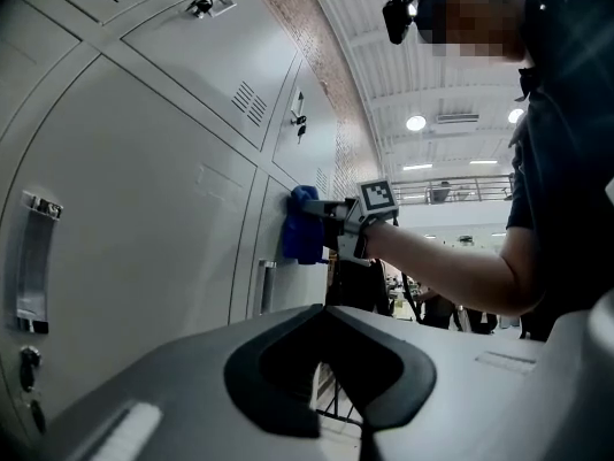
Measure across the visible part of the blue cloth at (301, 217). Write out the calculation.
Actual size ≈ 16.0 cm
Opposite edges: (301, 185), (303, 263)
Size in pixels = √((303 - 301)² + (263 - 185)²) = 78 px
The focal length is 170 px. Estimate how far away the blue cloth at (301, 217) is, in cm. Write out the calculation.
Depth = focal length · actual size / size in pixels = 170 · 16.0 / 78 = 34.9 cm
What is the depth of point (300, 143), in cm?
39.3
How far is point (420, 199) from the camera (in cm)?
509.8
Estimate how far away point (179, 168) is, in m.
0.16
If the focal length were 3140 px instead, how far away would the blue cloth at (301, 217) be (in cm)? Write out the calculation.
Depth = focal length · actual size / size in pixels = 3140 · 16.0 / 78 = 644.1 cm
